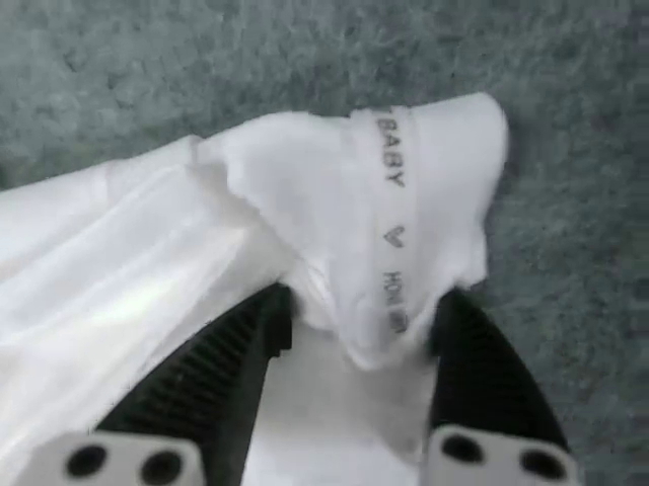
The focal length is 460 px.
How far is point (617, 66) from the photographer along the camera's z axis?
9.0cm

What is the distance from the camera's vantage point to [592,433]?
5.44 inches

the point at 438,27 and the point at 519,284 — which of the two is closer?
the point at 438,27

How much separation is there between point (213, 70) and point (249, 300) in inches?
2.11

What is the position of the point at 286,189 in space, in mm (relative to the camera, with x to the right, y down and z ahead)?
(-7, -11, 104)

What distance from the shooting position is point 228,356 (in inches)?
3.89

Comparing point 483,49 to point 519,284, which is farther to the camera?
point 519,284

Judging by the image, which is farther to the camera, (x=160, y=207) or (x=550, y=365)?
(x=550, y=365)

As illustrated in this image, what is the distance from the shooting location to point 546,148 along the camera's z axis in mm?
99

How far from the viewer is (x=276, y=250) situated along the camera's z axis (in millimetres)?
112

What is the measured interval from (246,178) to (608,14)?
0.08 m

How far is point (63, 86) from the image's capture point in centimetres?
9.8

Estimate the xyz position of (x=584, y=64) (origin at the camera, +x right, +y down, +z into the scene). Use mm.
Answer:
(52, -34, 91)

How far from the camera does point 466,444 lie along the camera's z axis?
7.6 centimetres

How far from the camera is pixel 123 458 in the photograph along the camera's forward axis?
72 mm

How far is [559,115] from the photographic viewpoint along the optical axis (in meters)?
0.10

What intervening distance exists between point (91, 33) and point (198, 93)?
23mm

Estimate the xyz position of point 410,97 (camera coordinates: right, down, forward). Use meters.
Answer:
(0.019, -0.029, 0.096)

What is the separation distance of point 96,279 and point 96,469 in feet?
0.18

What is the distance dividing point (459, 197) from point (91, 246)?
86 millimetres

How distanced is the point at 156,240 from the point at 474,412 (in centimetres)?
7.8
